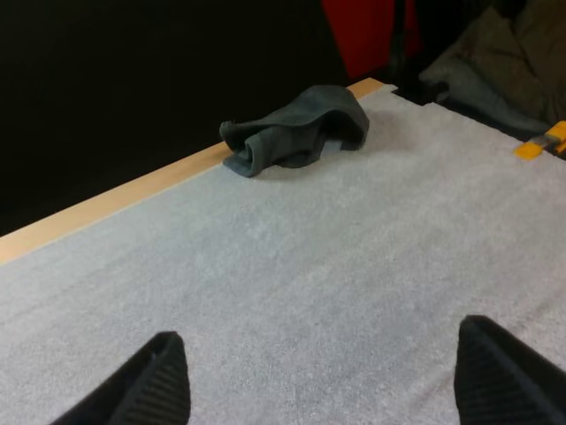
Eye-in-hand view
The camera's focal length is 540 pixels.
<question>How far into the scene is the spot at (406,391), counting from the camera? In mm, please.</question>
<answer>471 mm.</answer>
<question>Quick check: how far is the spot at (275,263) from the spot at (406,391)? In mm, please.</question>
<answer>202 mm.</answer>
<question>How much is the distance from the spot at (422,77) to the spot at (377,137)? In mm, please.</question>
<answer>233 mm.</answer>
